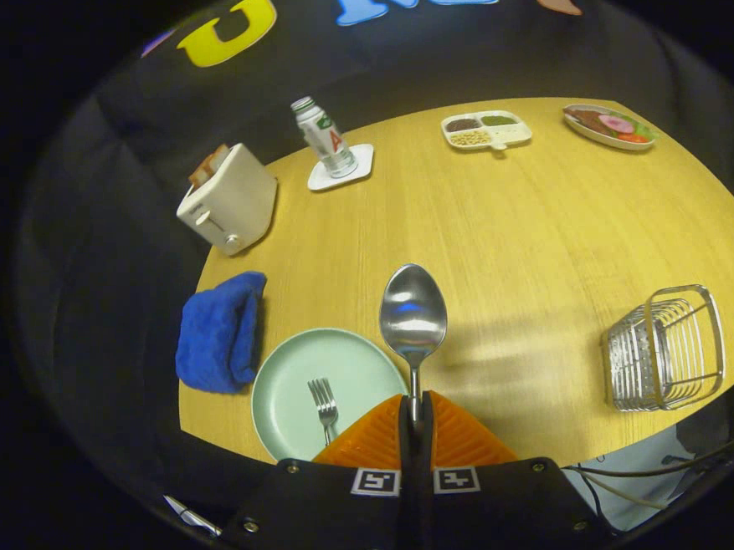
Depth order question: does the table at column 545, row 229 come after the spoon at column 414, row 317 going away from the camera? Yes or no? Yes.
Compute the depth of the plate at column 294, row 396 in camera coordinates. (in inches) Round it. Somewhere near 11 in.
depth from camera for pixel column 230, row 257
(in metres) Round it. I'd say 0.52 m.
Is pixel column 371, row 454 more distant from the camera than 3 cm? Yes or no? Yes.
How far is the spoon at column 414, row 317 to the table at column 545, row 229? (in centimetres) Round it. roughly 25 cm
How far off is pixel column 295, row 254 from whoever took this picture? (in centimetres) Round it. 43 cm from the camera.
